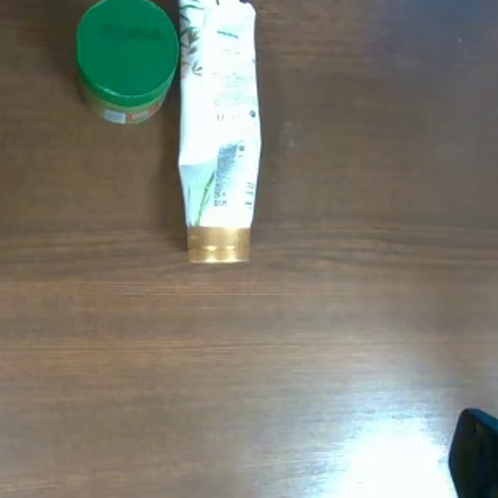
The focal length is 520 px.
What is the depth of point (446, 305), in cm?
46.4
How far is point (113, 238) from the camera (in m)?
0.41
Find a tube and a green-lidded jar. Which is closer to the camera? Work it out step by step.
Tube: at (219, 148), depth ≈ 38.6 cm
Green-lidded jar: at (127, 37), depth ≈ 32.9 cm
Depths: 32.9 < 38.6
Closer to the camera: green-lidded jar
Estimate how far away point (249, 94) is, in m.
0.39
